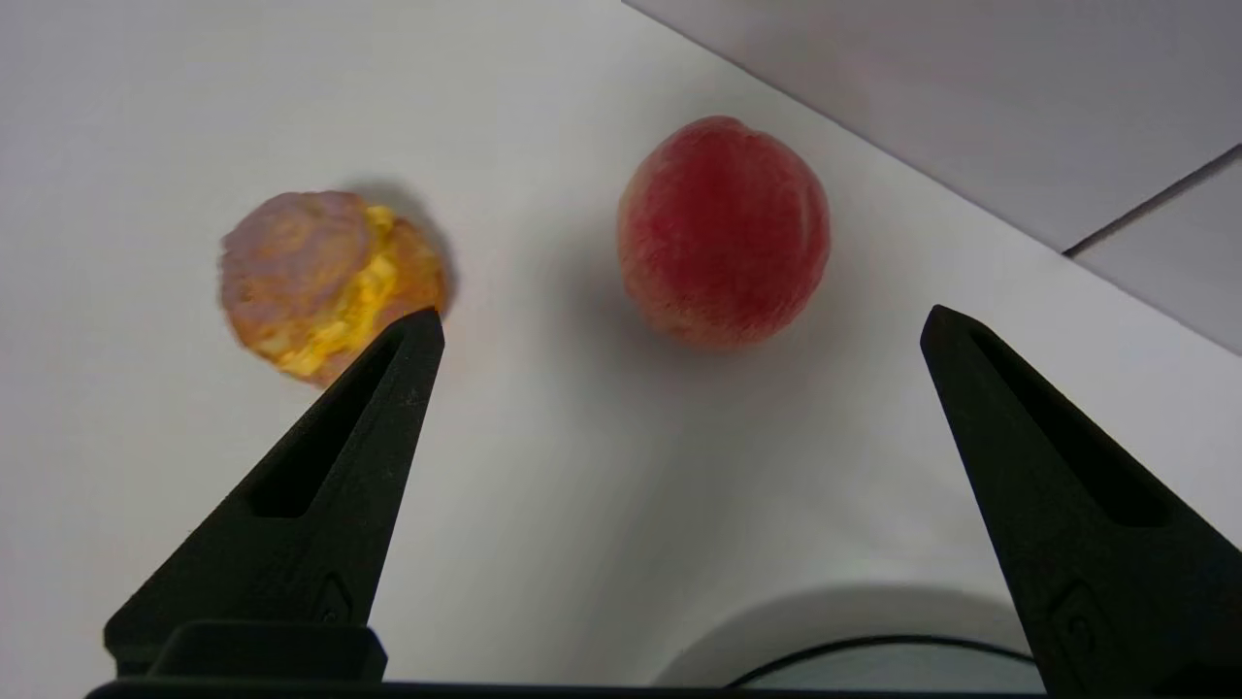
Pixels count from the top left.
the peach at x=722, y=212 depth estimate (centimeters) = 19
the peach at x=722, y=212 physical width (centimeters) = 7
